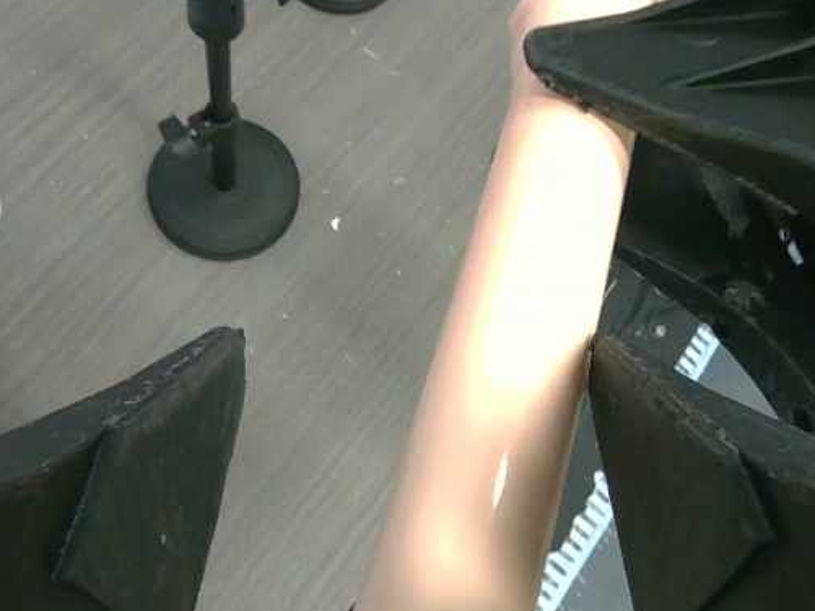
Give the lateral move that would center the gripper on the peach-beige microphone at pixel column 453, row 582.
Right: 0.7 centimeters.
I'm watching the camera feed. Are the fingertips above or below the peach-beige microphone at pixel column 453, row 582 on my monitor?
Above.
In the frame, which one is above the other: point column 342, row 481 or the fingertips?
The fingertips.
